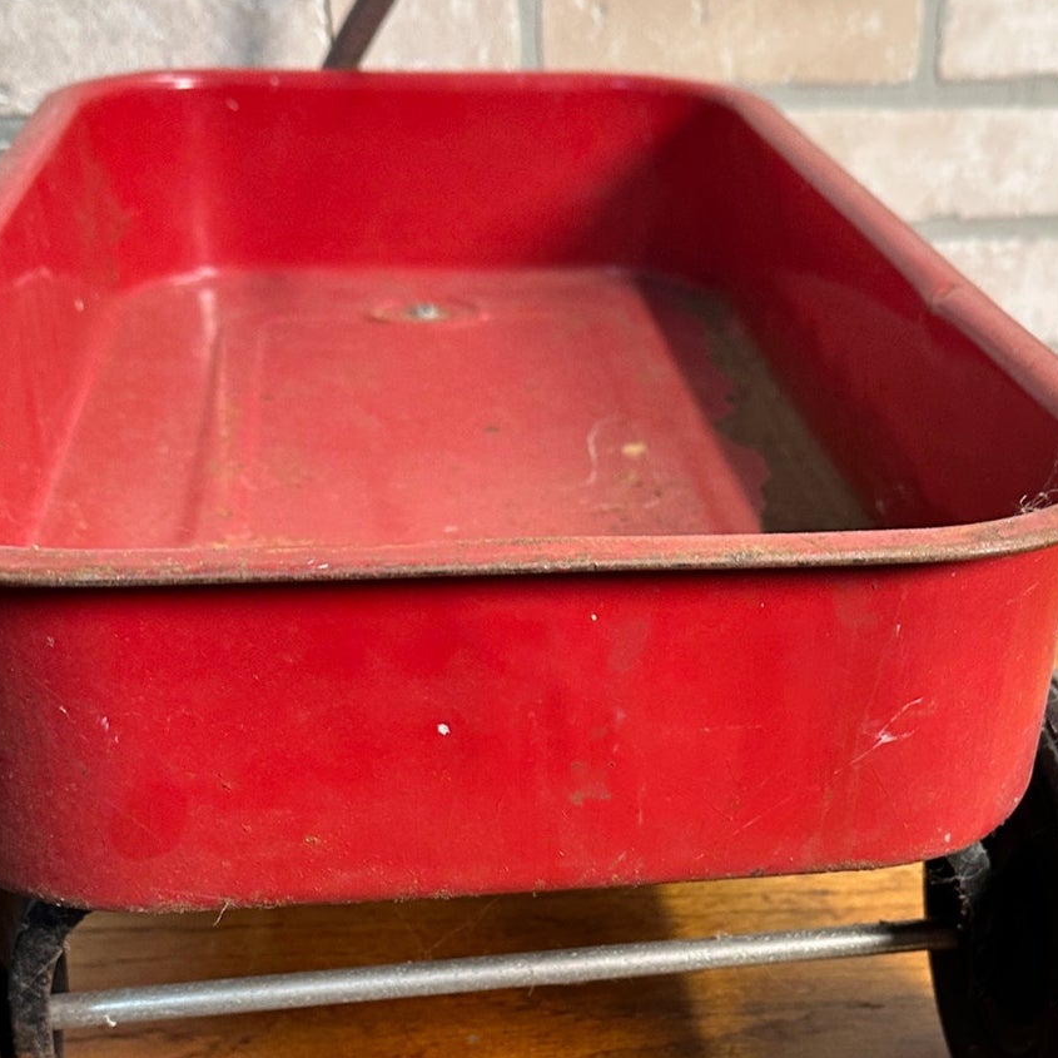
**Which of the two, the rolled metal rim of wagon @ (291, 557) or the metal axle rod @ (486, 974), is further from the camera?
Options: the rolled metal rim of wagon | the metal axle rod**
the metal axle rod

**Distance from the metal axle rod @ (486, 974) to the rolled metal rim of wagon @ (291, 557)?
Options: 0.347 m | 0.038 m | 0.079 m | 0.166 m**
0.166 m

